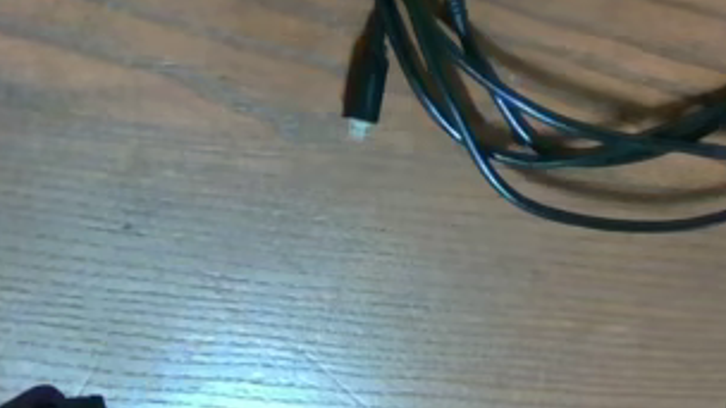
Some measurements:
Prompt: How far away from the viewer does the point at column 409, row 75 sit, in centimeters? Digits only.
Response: 24.3

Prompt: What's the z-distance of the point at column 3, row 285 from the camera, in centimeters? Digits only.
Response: 24.1

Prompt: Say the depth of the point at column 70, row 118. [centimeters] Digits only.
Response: 23.5

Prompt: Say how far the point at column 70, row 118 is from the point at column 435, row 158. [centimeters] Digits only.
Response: 11.2

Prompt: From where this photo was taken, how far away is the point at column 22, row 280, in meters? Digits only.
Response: 0.242

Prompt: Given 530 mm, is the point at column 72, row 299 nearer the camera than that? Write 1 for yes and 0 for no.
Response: 1

